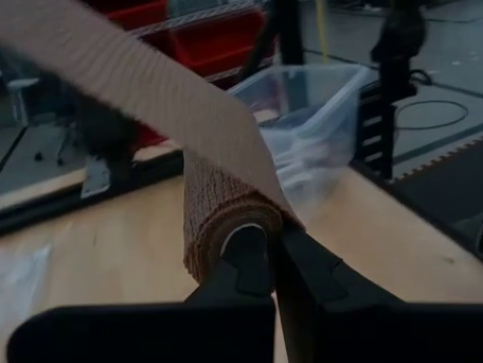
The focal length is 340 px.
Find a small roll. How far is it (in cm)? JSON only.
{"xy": [226, 205], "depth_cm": 9.6}
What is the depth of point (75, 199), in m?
0.63
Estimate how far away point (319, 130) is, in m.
0.44
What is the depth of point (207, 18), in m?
1.97
